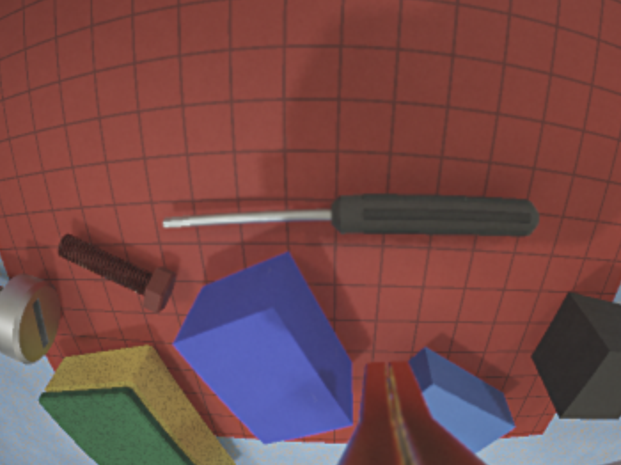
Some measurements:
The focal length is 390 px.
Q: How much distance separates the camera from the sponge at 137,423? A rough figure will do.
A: 142 millimeters.
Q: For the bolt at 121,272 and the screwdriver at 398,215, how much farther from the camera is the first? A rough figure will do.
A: 21 millimeters.
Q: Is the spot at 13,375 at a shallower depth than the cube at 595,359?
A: No.
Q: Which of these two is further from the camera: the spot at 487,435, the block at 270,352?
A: The spot at 487,435.
